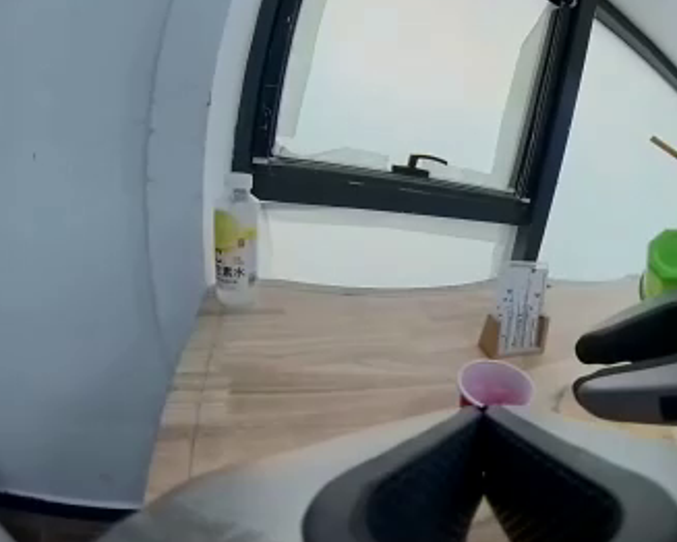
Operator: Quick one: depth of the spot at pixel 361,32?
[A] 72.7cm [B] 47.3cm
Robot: [A] 72.7cm
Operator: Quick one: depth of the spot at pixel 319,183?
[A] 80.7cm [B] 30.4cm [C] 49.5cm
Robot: [A] 80.7cm
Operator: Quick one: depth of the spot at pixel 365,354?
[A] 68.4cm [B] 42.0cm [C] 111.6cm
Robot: [B] 42.0cm
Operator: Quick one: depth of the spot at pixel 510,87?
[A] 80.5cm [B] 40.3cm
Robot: [A] 80.5cm
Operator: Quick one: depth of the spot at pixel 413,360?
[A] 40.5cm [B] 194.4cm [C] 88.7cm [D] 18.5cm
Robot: [A] 40.5cm
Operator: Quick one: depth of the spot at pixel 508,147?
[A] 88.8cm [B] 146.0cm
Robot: [A] 88.8cm
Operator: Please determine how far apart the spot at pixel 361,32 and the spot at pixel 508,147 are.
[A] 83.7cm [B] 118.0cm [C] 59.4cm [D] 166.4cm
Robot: [C] 59.4cm
